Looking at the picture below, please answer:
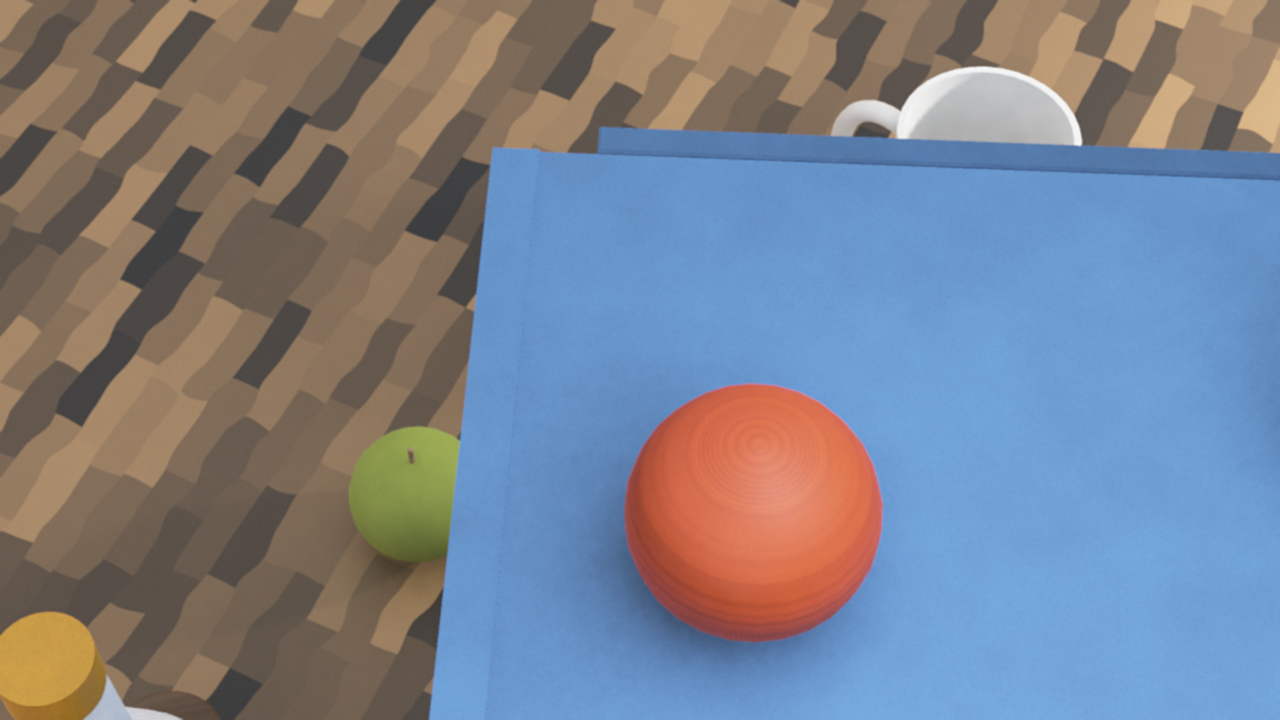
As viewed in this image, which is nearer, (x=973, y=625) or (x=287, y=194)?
(x=973, y=625)

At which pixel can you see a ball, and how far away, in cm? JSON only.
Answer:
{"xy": [753, 513], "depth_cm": 44.5}

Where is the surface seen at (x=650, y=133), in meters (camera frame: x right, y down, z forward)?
(0.004, -0.081, 0.769)

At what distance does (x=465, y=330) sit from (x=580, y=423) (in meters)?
0.537

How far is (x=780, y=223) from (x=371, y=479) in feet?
1.400

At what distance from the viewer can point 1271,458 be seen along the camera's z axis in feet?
1.691

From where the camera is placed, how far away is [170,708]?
0.893 meters

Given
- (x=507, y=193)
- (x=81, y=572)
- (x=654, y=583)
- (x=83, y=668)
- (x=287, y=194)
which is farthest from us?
(x=287, y=194)

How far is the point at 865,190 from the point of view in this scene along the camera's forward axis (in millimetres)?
561

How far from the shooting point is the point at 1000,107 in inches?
40.06

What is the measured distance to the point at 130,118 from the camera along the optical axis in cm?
112.7

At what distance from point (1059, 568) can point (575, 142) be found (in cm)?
65.4

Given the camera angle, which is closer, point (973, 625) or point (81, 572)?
point (973, 625)

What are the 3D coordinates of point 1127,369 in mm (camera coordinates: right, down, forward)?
(120, 2, 530)

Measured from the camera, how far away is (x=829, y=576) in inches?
17.82

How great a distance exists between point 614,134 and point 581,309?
23.9 cm

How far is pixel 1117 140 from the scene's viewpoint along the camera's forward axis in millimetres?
1121

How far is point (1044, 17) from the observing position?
3.838ft
